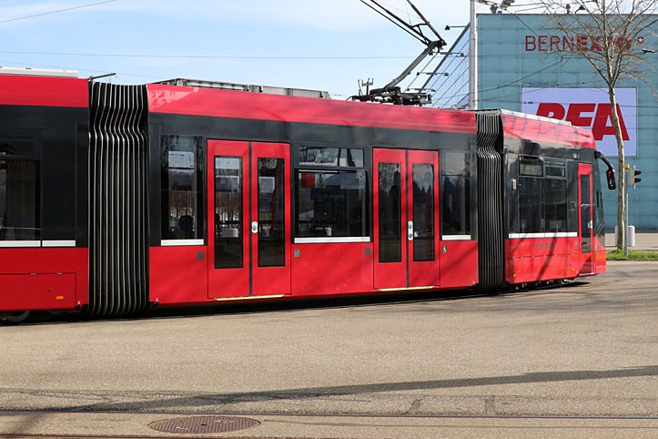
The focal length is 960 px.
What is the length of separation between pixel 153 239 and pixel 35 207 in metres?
1.63

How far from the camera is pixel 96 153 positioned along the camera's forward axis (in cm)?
1279

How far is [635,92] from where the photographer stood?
69.8 meters

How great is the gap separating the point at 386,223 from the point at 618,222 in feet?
65.0

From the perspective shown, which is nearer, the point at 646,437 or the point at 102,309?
the point at 646,437

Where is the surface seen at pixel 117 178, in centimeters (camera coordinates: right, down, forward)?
(-284, -55, 1293)

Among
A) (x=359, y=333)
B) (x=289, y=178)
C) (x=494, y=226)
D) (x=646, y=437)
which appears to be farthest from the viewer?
(x=494, y=226)

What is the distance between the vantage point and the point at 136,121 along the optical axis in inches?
516

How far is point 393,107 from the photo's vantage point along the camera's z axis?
1560cm

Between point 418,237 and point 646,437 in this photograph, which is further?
point 418,237

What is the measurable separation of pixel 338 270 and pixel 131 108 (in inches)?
157

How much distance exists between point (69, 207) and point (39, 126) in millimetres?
1108

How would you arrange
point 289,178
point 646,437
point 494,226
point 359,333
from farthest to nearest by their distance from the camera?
1. point 494,226
2. point 289,178
3. point 359,333
4. point 646,437

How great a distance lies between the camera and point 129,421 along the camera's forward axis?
664 centimetres

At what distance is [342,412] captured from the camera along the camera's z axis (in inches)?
274

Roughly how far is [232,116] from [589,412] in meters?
8.14

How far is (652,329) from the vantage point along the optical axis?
1185 centimetres

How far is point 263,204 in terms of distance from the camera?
14.0m

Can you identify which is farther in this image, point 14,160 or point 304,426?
point 14,160

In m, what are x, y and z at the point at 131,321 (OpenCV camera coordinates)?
(-2.66, 1.37, 12.98)

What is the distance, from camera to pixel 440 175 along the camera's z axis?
16.1m

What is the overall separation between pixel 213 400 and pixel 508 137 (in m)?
11.1

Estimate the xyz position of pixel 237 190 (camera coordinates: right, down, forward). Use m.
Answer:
(-1.31, -0.41, 13.70)
